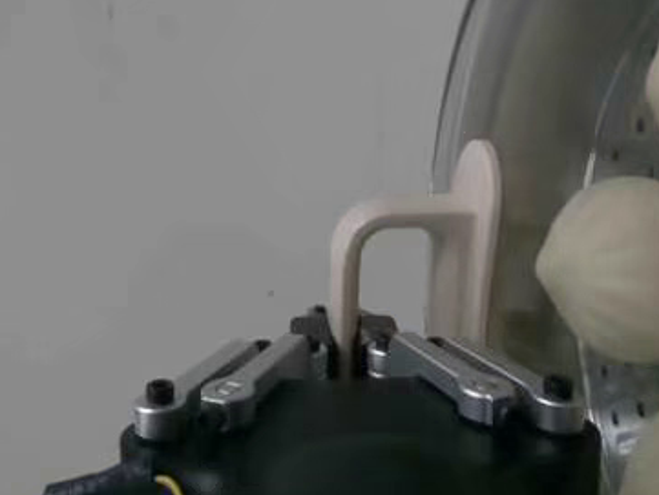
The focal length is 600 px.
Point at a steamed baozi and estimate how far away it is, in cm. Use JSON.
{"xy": [621, 269], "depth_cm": 22.8}
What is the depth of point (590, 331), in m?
0.261
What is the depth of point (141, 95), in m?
0.486
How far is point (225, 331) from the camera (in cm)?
52.2
